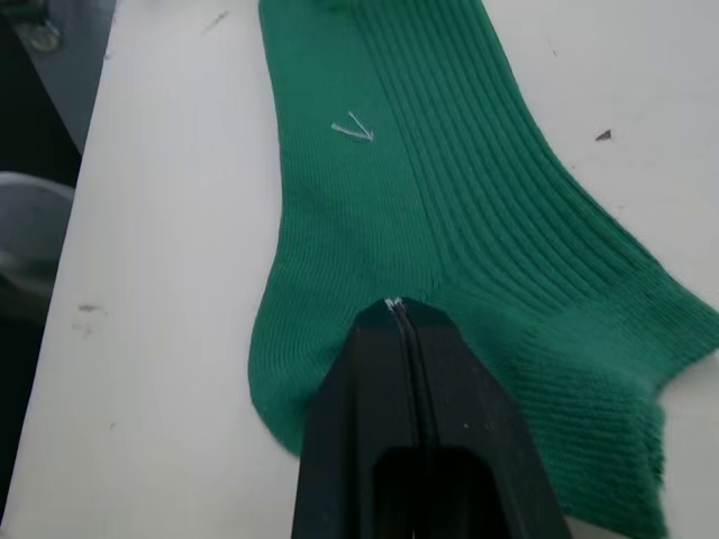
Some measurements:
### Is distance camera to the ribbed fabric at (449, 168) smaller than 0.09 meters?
No.

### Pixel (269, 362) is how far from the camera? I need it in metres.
0.098 meters.

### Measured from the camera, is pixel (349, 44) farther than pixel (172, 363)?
Yes.

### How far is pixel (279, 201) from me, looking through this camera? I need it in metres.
0.127 meters.

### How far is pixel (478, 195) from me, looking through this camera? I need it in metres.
0.117 meters.

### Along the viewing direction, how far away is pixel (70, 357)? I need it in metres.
0.107 meters.

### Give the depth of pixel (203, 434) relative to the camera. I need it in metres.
0.096 meters.

